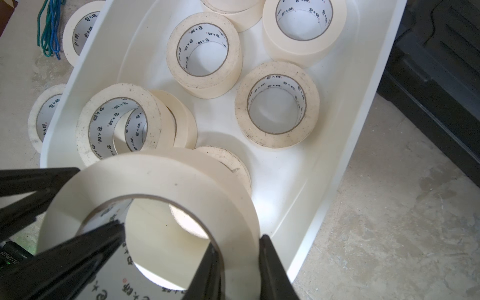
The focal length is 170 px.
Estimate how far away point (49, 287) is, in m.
0.060
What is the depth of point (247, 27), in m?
0.282
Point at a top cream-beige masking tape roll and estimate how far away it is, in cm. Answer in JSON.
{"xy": [124, 97], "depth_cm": 21.6}
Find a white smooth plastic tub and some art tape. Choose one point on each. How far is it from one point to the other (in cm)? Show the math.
White smooth plastic tub: at (295, 175), depth ≈ 25.1 cm
Art tape: at (275, 74), depth ≈ 23.7 cm
Offset in the image plane ≈ 13.9 cm
Depth offset = 25.1 - 23.7 = 1.4 cm
Straight-line distance = √(offset in the image plane² + depth offset²) = √(13.9² + 1.4²) = 14.0 cm
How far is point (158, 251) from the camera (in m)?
0.206
